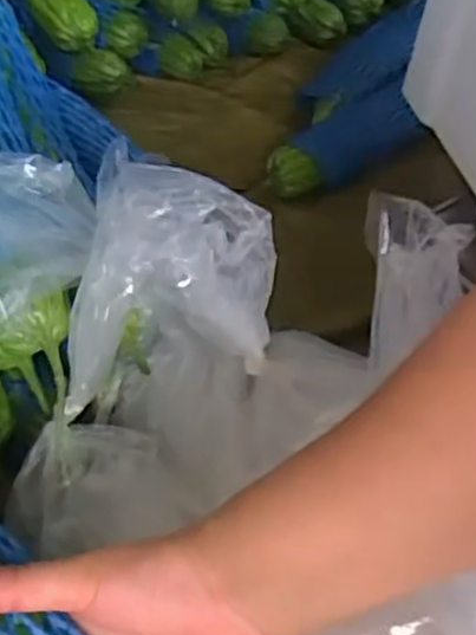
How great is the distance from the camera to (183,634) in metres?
0.344

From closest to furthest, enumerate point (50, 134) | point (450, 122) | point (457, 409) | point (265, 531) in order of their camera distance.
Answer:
point (457, 409) → point (265, 531) → point (50, 134) → point (450, 122)

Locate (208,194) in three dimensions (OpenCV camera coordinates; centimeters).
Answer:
(-1.2, -4.8, 33.3)

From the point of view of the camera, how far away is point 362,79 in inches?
29.36

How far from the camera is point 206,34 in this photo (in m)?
0.788

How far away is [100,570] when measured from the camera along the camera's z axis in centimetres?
33.8

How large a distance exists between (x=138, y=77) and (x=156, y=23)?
4.9 cm

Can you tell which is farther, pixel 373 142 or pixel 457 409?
pixel 373 142

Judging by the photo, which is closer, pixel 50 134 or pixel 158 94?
pixel 50 134

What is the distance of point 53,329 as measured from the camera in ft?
1.355

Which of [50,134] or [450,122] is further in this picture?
[450,122]

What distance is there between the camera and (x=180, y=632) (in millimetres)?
343

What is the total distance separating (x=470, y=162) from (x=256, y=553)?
1.030 ft

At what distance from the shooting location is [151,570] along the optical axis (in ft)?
1.109

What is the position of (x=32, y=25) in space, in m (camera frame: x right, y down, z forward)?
(-0.177, -0.250, 0.714)

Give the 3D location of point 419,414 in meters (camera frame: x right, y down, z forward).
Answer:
(0.062, 0.034, 0.298)

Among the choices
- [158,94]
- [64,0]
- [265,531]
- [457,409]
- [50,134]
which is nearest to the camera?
[457,409]

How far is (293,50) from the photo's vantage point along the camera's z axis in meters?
0.798

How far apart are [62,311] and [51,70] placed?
1.267 ft

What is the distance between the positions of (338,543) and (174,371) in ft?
0.700

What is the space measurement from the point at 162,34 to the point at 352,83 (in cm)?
17.3

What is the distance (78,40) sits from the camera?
2.301ft

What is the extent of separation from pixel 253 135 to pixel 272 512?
47.3cm
